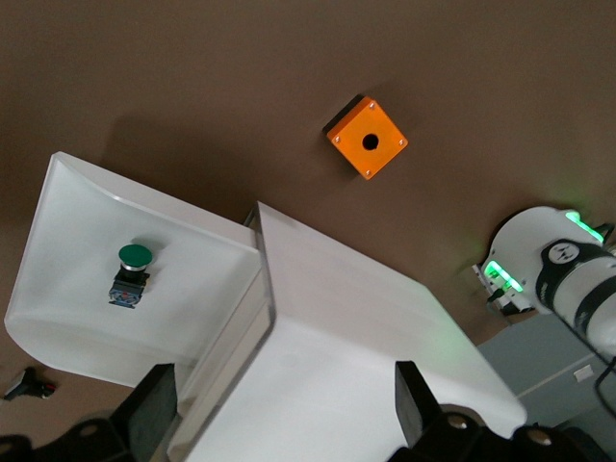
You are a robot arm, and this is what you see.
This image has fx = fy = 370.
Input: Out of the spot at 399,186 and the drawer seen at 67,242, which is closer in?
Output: That's the drawer seen at 67,242.
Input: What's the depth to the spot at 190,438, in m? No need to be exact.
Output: The depth is 0.37 m.
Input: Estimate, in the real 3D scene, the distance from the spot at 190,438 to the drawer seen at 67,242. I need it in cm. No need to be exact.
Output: That's roughly 28 cm.
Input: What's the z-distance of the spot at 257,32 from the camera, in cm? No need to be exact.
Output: 45 cm.
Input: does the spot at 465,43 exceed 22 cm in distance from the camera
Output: yes
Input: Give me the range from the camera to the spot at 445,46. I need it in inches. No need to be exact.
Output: About 19 in from the camera.
